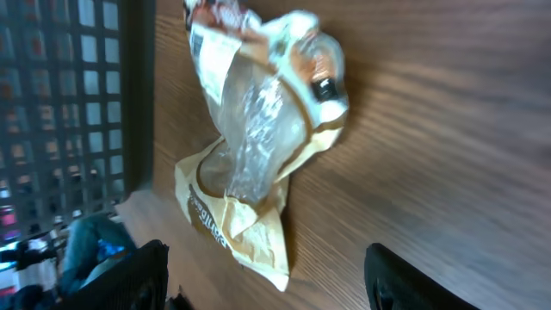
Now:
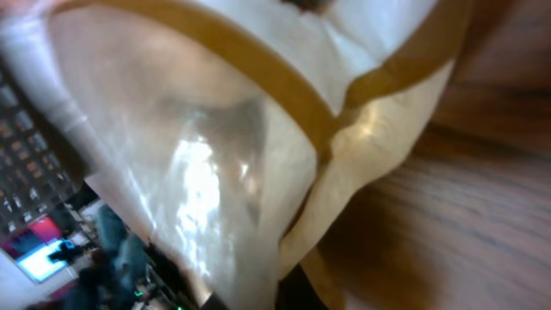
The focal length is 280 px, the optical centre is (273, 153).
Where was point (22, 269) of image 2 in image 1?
out of view
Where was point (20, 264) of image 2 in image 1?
out of view
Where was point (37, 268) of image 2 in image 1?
out of view
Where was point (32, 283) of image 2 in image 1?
out of view
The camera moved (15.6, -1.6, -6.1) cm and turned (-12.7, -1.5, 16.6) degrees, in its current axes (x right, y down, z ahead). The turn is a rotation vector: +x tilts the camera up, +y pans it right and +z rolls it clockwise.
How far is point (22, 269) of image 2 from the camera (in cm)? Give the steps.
Same point in image 1: out of view, so can't triangulate
Estimated depth ~ 239.2 cm
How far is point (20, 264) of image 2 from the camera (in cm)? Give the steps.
Same point in image 1: out of view, so can't triangulate
Estimated depth ~ 237.2 cm
